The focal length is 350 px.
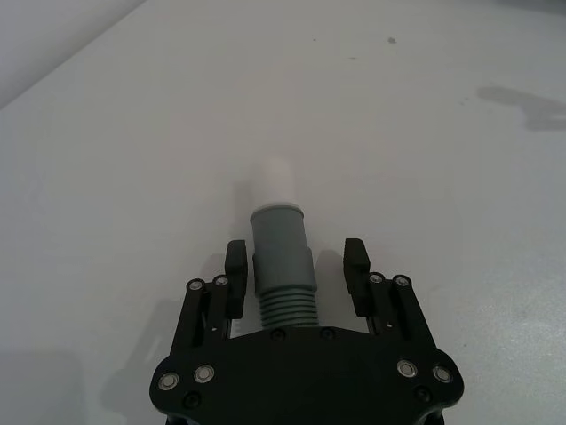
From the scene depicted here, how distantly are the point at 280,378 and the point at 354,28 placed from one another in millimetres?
230

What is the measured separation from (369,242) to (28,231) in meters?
0.170

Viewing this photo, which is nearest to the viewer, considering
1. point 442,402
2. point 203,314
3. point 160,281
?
point 442,402

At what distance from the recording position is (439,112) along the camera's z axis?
21.2cm

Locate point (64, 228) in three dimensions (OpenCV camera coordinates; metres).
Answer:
(-0.111, 0.008, 0.176)

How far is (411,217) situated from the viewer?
17.5 cm

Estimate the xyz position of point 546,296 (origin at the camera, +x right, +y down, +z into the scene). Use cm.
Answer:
(12.6, 4.0, 16.5)

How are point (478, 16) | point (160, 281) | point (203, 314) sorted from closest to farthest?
point (203, 314) → point (160, 281) → point (478, 16)

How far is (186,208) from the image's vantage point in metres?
0.184

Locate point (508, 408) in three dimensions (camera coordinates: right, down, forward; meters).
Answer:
(0.092, 0.080, 0.141)

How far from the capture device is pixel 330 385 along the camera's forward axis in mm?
89

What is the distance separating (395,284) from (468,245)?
59 millimetres

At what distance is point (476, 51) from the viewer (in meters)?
0.239

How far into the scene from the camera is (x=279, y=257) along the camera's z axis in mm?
152

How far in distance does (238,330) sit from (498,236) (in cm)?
13.8

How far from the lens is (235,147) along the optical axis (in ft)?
0.653

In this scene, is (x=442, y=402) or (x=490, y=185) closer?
(x=442, y=402)

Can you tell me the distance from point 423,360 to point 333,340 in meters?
0.025

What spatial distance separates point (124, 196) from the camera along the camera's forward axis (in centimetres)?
18.5

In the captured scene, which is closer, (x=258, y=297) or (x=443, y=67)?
(x=258, y=297)

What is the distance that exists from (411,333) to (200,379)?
68mm

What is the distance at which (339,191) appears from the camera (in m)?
0.180

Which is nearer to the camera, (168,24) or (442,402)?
(442,402)
